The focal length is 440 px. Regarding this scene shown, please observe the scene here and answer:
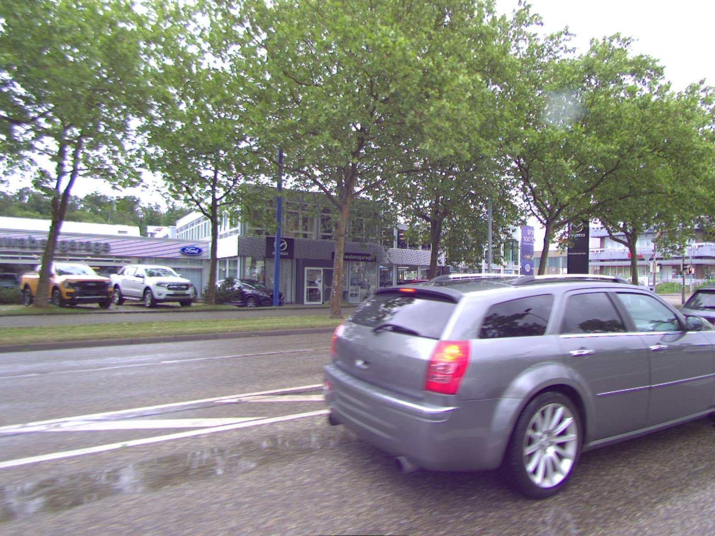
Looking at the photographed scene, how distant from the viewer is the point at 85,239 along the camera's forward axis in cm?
2876

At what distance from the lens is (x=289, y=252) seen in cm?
2810

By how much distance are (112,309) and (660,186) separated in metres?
22.5

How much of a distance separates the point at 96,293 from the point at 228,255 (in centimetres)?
1185

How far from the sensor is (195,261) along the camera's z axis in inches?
1279

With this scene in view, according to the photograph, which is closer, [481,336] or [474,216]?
[481,336]

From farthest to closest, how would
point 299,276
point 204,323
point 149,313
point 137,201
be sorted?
1. point 299,276
2. point 137,201
3. point 149,313
4. point 204,323

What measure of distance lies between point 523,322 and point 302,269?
2388 cm

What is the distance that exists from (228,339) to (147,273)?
1026 centimetres

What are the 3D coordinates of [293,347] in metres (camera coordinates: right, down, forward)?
(-1.32, 1.58, 9.12)

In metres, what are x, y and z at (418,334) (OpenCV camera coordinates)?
(0.41, 0.44, 2.98)

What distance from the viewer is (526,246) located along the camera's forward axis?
142 ft

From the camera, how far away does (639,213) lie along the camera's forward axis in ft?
76.0

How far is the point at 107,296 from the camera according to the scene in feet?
59.4

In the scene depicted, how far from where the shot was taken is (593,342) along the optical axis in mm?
3332

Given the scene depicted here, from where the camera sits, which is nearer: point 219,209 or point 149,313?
point 149,313

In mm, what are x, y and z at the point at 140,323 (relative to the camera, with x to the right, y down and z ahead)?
(-6329, 1546, 12881)

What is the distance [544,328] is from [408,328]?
1049 millimetres

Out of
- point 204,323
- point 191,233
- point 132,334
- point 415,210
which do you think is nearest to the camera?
point 132,334

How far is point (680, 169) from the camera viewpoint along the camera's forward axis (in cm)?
1950

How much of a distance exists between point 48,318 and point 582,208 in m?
23.2

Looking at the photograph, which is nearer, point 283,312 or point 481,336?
point 481,336

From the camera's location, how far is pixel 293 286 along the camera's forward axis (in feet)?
93.7
